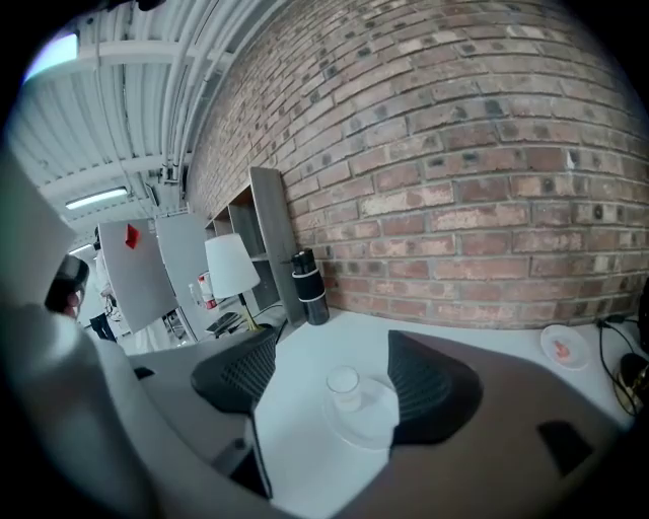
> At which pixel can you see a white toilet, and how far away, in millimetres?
Not visible
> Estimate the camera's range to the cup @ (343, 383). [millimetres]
Approx. 206 mm
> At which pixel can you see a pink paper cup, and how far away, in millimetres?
Can't see any pink paper cup
